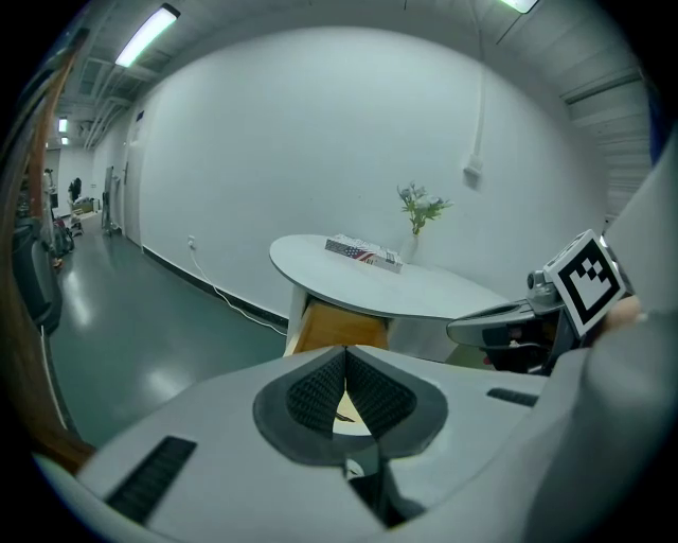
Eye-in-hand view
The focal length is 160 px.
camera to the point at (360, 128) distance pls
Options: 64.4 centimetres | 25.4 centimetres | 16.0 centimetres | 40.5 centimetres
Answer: 64.4 centimetres
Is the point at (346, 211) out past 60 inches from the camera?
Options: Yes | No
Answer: No
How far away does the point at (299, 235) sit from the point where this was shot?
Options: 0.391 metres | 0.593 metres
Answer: 0.593 metres
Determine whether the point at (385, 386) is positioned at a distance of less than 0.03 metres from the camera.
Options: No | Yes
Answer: No
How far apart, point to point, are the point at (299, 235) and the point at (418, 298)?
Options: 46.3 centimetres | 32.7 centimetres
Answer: 46.3 centimetres
